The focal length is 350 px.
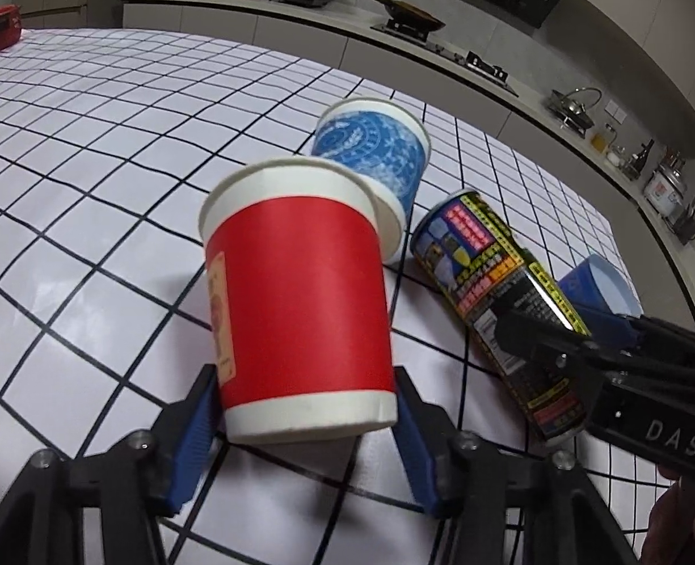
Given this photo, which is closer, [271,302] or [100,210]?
[271,302]

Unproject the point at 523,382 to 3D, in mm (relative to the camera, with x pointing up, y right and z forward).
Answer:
(-46, 84, 144)

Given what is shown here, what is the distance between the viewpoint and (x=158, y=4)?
115.2 cm

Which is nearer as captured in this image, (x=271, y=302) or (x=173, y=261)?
(x=271, y=302)

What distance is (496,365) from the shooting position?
0.519 feet

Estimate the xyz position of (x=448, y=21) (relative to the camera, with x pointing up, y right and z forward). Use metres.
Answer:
(1.435, 0.622, 1.466)

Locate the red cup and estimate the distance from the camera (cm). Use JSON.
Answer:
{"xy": [302, 296], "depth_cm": 8.8}

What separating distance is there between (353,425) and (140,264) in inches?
4.80

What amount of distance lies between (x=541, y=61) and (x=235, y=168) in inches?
83.18

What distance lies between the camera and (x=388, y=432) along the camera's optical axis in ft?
0.431

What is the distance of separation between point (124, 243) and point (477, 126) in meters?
1.587

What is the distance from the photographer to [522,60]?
1.499 meters

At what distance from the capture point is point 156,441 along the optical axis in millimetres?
67

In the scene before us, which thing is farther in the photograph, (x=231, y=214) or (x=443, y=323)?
(x=443, y=323)

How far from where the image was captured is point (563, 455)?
0.069m

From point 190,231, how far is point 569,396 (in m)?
0.198

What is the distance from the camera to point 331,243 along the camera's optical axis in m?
0.097

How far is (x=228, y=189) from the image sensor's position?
10.5 cm

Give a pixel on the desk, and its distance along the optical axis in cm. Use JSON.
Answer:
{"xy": [55, 182], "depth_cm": 15.0}
